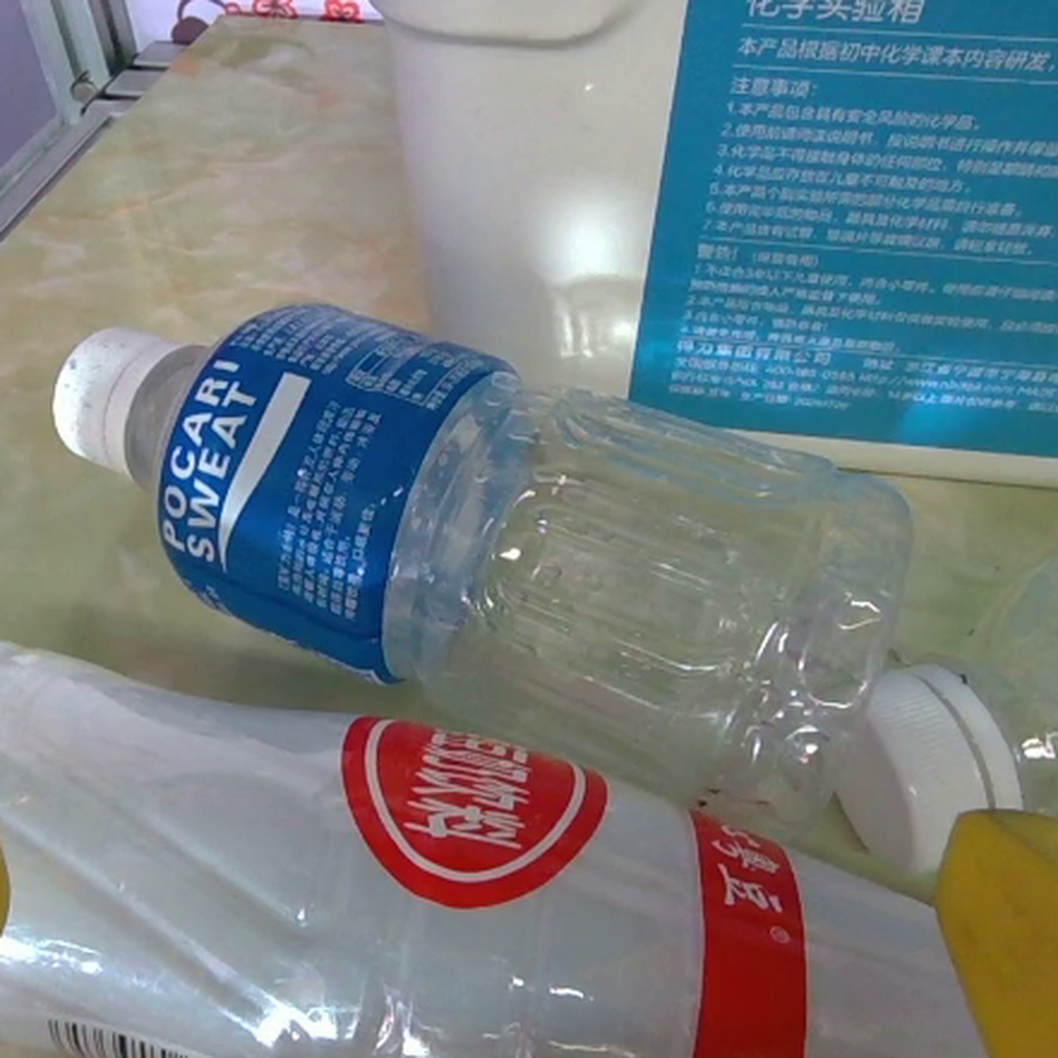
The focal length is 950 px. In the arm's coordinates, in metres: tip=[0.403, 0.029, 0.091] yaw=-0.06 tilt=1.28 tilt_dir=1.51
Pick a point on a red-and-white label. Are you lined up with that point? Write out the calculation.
Red-and-white label: pixel (473, 814)
Where the gripper would land if it went straight down: (470, 896)
Error right in the picture ≈ 0.000 m
Error up in the picture ≈ 0.011 m
Picture right, in the arm's axes = (cos(yaw), sin(yaw)) = (cos(-0.06), sin(-0.06)) = (0.998, -0.060)
Picture up, in the arm's axes = (-sin(yaw), cos(yaw)) = (0.060, 0.998)
Move = error right × picture right + error up × picture up = 0.000 × (0.998, -0.060) + 0.011 × (0.060, 0.998) = (0.001, 0.011) m
New position = tip + move = (0.403, 0.029) + (0.001, 0.011) = (0.404, 0.040) m
Length of the move = √(0.001² + 0.011²) = 0.011 m
Lined up (within 0.02 m)? 0.011 < 0.02, so yes
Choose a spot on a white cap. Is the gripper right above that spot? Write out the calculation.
White cap: pixel (101, 399)
Where the gripper would land if it went straight down: (470, 896)
Error right in the picture ≈ -0.071 m
Error up in the picture ≈ 0.092 m
Picture right, in the arm's axes = (cos(yaw), sin(yaw)) = (cos(-0.06), sin(-0.06)) = (0.998, -0.060)
Picture up, in the arm's axes = (-sin(yaw), cos(yaw)) = (0.060, 0.998)
Move = error right × picture right + error up × picture up = -0.071 × (0.998, -0.060) + 0.092 × (0.060, 0.998) = (-0.065, 0.096) m
New position = tip + move = (0.403, 0.029) + (-0.065, 0.096) = (0.338, 0.125) m
Length of the move = √((-0.065)² + 0.096²) = 0.116 m
Lined up (within 0.02 m)? 0.116 ≥ 0.02, so no
